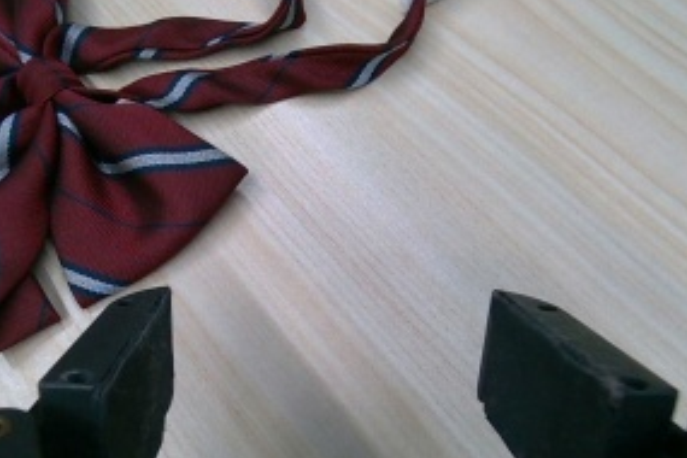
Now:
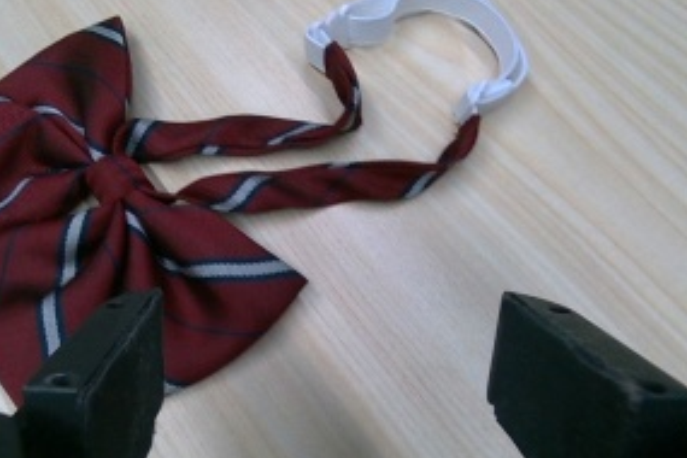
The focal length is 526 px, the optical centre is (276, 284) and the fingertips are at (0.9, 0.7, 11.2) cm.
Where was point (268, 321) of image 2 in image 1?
[209, 212]
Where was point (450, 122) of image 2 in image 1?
[396, 12]
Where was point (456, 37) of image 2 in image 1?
out of view
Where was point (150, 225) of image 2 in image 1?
[82, 123]
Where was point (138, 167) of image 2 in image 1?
[72, 73]
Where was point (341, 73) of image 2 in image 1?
out of view
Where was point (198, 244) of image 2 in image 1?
[131, 137]
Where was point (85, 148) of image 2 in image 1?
[16, 54]
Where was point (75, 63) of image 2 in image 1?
out of view
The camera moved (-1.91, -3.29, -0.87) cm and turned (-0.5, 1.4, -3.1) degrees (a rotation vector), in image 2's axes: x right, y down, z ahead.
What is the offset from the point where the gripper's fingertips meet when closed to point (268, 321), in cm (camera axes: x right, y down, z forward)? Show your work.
Match in image 1: (209, 212)
Lens distortion: small
Without the rotation = (209, 212) rotated by (0.5, -1.4, 3.1) degrees = (200, 203)
Shift in y = 203 - 321 = -118 px
Pixels from centre = 203 - 284 = -81 px
Depth = (focal length · move down - pixels from centre · move ahead) / shift = (526 · (-3.29) - (-81) · (-0.87)) / (-118) = (-1730.54 - 70.47) / (-118) = -1801.01 / (-118) = 15.3 cm
Right of the camera = (x - centre x) · depth / focal length = (268 - 276) · 15.3 / 526 = -0.2 cm
Down from the camera = (y - centre y) · depth / focal length = (321 - 284) · 15.3 / 526 = 1.1 cm
From the fingertips = (right, down, depth) - fingertips = (-0.2, 1.1, 15.3) - (0.9, 0.7, 11.2) = (-1.1, 0.4, 4.1) cm
Is that point where the fingertips would close? no
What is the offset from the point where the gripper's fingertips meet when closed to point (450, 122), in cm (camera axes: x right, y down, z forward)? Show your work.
Match in image 1: (396, 12)
Lens distortion: small
Without the rotation = (396, 12) rotated by (0.5, -1.4, 3.1) degrees = (398, 14)
Shift in y = 14 - 122 = -108 px
Pixels from centre = 14 - 284 = -270 px
Depth = (focal length · move down - pixels from centre · move ahead) / shift = (526 · (-3.29) - (-270) · (-0.87)) / (-108) = (-1730.54 - 234.9) / (-108) = -1965.44 / (-108) = 18.2 cm
Right of the camera = (x - centre x) · depth / focal length = (450 - 276) · 18.2 / 526 = 6.0 cm
Down from the camera = (y - centre y) · depth / focal length = (122 - 284) · 18.2 / 526 = -5.6 cm
From the fingertips = (right, down, depth) - fingertips = (6.0, -5.6, 18.2) - (0.9, 0.7, 11.2) = (5.1, -6.3, 7.0) cm
Is that point where the fingertips would close? no
